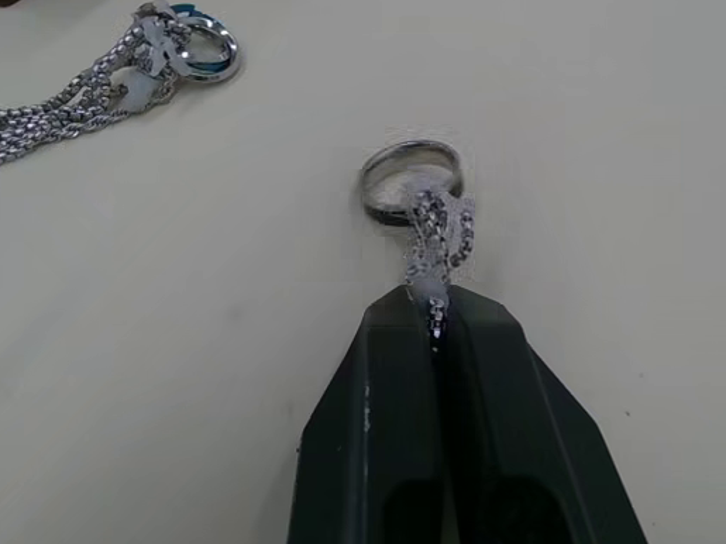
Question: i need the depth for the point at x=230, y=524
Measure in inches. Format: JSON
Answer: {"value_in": 3.2}

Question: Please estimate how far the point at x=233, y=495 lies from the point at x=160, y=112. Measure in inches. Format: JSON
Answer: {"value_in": 3.5}

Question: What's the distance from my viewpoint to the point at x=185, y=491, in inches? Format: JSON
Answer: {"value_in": 3.4}

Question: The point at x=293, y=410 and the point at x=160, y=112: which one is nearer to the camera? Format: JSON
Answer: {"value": "point at x=293, y=410"}

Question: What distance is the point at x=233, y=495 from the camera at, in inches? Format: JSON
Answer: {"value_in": 3.3}

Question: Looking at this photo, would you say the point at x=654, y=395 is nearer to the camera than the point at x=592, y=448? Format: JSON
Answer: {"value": false}

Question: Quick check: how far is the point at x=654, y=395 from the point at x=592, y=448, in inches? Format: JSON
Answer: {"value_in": 1.4}

